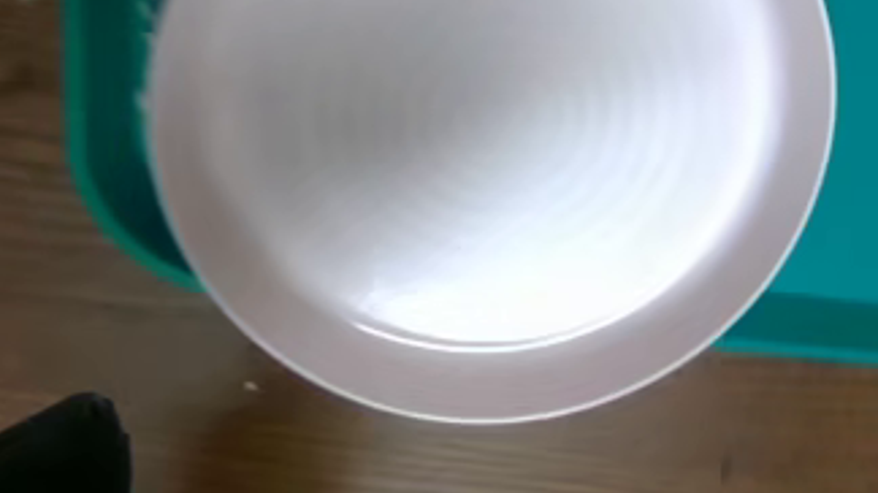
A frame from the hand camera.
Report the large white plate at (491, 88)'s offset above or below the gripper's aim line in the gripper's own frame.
It's 2.9 cm down.
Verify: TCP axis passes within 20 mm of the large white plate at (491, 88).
No.
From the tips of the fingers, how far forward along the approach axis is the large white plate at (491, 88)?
Estimated 16.6 cm.
